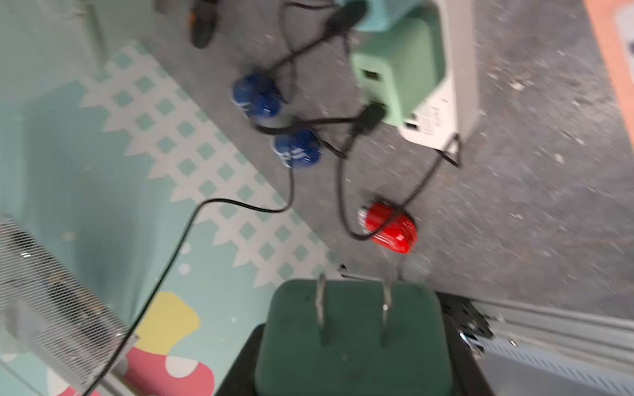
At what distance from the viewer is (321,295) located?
0.259 ft

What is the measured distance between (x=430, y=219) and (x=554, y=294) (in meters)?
0.130

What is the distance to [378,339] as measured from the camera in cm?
7.5

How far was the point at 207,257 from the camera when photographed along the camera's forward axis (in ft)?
2.445

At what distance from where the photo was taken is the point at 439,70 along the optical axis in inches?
6.74

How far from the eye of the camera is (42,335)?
1.678ft

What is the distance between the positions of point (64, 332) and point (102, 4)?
0.422m

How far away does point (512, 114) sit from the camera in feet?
0.670

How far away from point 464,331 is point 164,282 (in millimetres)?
559

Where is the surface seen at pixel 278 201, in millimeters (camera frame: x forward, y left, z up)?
(806, 85, -3)

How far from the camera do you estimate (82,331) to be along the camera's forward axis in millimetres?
541

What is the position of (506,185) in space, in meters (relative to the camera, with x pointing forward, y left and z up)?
(0.251, -0.149, 0.010)

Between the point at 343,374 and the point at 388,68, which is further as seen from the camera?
the point at 388,68

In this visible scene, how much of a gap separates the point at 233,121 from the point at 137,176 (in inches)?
10.07

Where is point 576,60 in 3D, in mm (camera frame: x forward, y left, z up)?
(157, -135, 66)

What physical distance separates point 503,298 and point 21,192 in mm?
795

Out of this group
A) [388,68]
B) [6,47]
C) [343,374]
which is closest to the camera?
[343,374]

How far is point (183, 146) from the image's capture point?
74.9 centimetres

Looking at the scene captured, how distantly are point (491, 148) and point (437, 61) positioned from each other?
10.2cm

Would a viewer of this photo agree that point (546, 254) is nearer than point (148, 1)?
Yes

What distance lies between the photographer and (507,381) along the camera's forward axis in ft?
1.800

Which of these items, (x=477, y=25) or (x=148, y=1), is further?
(x=148, y=1)

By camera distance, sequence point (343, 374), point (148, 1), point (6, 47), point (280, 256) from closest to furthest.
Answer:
point (343, 374)
point (6, 47)
point (148, 1)
point (280, 256)
